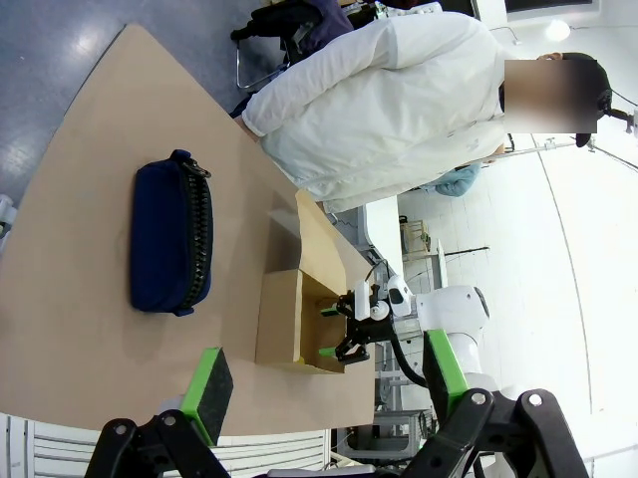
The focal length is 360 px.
Q: The spot at (292, 172) vs the spot at (111, 412): is the first one farther from the camera? Return JSON.
A: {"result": true}
Q: The spot at (576, 409) vs the spot at (214, 267): is the first one farther from the camera? Return JSON.
A: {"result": true}
Q: The spot at (337, 87) vs the spot at (421, 288): is the first one farther from the camera? Return JSON.
A: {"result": false}
Q: Checking: how far is the spot at (382, 422) from my camera right now? I need it in cm. Return JSON.
A: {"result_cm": 254.2}
Q: Tell me how far it is between the spot at (111, 412) and the spot at (292, 172). I need it in cm. Return JSON.
A: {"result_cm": 72.0}
Q: How far apart are the spot at (382, 422) and the spot at (214, 267) in real space, point to point? I need it in cm. Return JSON.
A: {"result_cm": 246.1}
